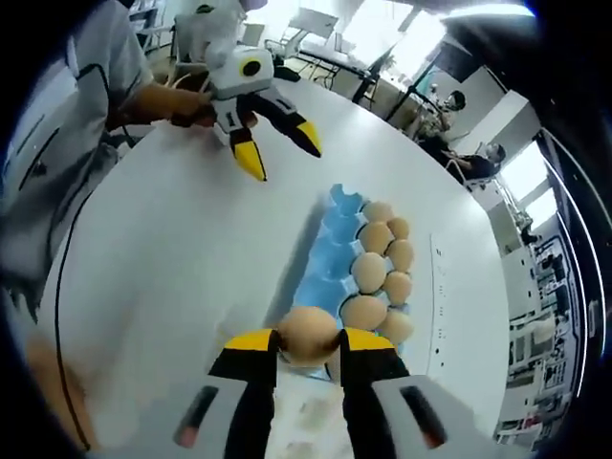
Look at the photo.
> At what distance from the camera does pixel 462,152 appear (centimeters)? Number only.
261.3
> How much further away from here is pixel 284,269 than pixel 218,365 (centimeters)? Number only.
15.5
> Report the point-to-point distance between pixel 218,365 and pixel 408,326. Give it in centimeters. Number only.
19.4
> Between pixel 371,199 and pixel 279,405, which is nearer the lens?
pixel 279,405
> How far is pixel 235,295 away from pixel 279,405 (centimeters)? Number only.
11.8
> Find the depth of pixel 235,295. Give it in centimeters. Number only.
19.1
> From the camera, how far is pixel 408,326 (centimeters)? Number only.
18.6
